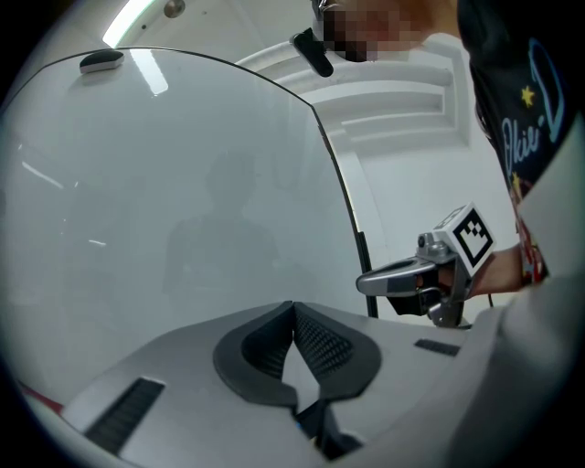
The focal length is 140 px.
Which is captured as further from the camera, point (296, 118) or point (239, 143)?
point (296, 118)

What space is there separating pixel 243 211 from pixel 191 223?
0.067 m

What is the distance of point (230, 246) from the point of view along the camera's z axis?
15.7cm

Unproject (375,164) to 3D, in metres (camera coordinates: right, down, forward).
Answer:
(0.466, -0.393, 0.662)

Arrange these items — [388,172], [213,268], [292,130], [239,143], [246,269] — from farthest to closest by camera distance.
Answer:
[388,172]
[292,130]
[239,143]
[246,269]
[213,268]

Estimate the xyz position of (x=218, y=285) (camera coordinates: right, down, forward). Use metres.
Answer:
(-0.081, 0.058, 0.137)

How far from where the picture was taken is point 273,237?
19.6 cm

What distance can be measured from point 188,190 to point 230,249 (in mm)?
89

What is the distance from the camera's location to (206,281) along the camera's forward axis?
130 mm

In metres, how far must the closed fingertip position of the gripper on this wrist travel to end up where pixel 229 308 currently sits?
0.088

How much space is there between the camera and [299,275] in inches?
8.11

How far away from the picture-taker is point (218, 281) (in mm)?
137

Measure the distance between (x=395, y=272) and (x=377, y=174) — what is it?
28.17 inches

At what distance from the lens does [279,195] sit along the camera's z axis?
0.223 metres

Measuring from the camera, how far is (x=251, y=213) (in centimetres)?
18.5

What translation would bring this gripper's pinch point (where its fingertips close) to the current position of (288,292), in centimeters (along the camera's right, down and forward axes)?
(-1.4, 3.0, 7.7)

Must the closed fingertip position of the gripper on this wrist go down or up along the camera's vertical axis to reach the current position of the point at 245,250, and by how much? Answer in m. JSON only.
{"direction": "up", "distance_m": 0.032}

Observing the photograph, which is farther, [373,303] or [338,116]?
[338,116]

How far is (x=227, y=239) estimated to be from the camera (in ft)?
0.511

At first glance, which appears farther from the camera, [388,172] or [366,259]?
[388,172]

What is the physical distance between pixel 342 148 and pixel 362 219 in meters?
0.435

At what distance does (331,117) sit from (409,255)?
1003 millimetres

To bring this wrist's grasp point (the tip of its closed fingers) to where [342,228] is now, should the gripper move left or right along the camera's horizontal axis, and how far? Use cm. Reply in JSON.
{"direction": "right", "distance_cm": 11.0}

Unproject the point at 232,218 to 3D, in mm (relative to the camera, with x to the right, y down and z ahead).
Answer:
(-76, -19, 166)

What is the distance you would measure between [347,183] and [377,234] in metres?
0.296

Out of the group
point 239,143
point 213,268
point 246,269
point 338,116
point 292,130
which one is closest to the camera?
point 213,268

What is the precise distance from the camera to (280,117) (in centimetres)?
29.6
